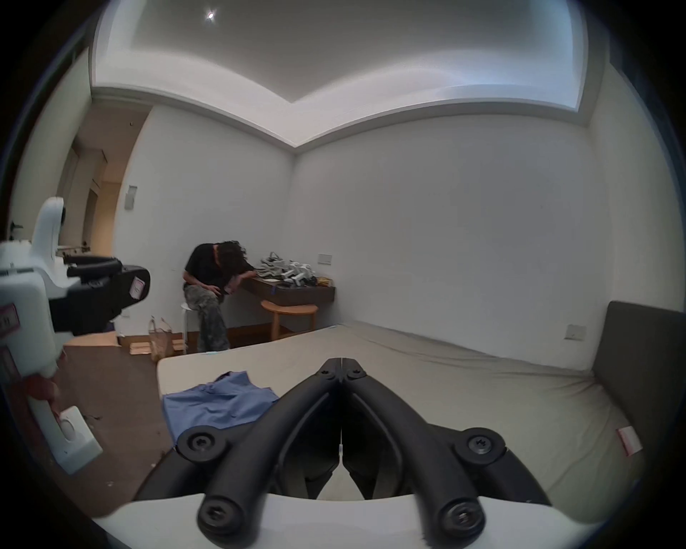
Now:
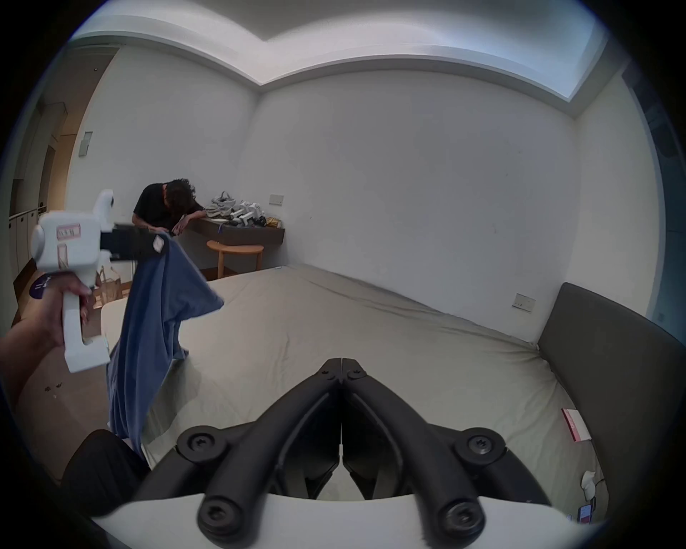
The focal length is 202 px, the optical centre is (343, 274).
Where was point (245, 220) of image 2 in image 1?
[298, 281]
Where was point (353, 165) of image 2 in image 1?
[397, 221]
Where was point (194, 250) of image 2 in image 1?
[244, 307]
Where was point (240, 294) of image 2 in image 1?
[301, 356]
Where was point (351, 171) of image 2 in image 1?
[395, 227]
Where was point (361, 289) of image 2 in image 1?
[417, 344]
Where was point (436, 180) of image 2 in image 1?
[478, 225]
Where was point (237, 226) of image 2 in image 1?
[290, 287]
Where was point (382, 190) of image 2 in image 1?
[428, 243]
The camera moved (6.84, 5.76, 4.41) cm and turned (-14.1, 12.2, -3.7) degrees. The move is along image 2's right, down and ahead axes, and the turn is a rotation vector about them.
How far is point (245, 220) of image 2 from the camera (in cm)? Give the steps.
Same point in image 1: (298, 281)
Lens distortion: too large to triangulate
Depth by eye ≈ 145.8 cm
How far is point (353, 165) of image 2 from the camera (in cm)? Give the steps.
Same point in image 1: (397, 221)
Lens distortion: too large to triangulate
Depth by eye ≈ 141.5 cm
